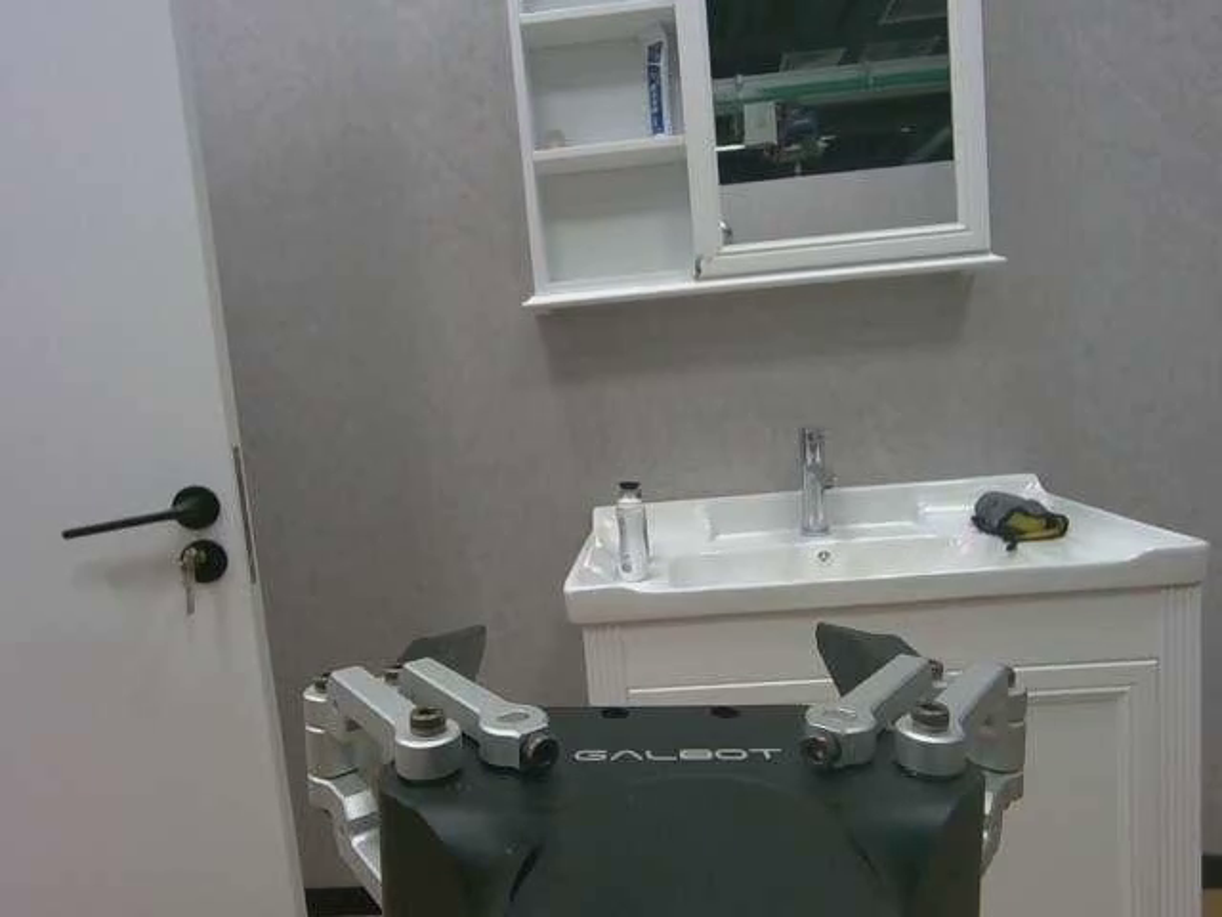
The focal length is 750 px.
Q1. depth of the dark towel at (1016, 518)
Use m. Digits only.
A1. 1.162

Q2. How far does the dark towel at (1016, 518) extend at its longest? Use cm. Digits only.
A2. 14.0

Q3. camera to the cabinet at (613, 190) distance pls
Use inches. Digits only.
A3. 53.1

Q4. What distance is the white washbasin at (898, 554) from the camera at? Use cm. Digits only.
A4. 124.7

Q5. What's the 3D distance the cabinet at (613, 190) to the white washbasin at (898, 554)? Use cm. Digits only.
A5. 80.4

